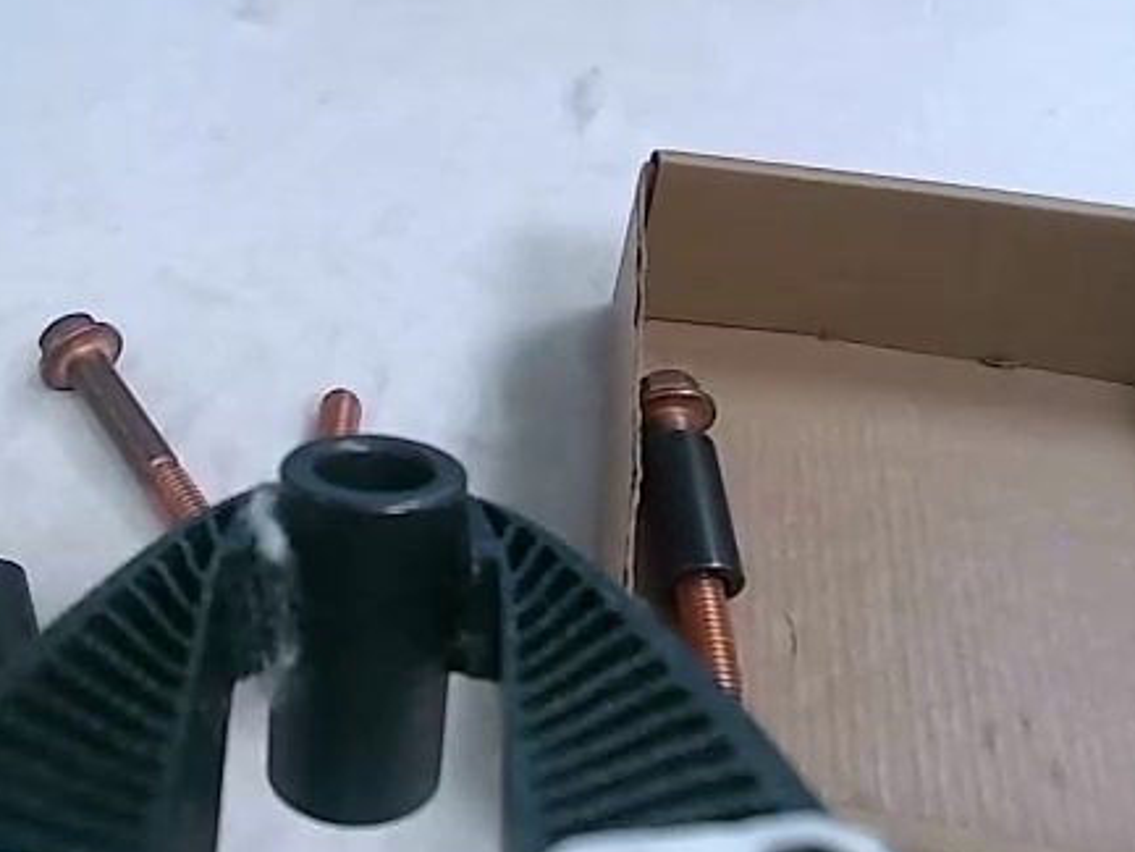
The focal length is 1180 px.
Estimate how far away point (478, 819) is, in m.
0.22
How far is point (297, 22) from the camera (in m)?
0.39
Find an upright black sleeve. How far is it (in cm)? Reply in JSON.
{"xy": [360, 651], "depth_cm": 11.9}
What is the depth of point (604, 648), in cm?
10.3
